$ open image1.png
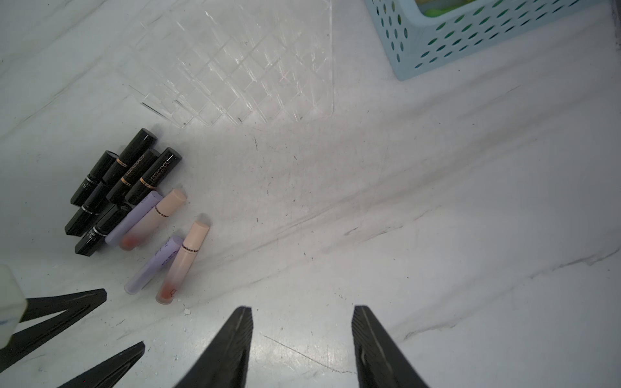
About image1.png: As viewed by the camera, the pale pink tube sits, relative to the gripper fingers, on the left.
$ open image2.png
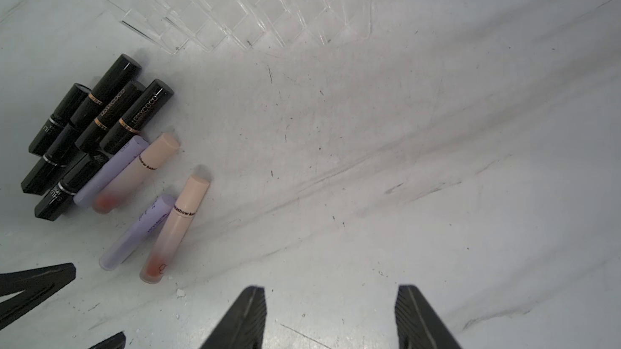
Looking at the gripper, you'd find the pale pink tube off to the left in this shot.
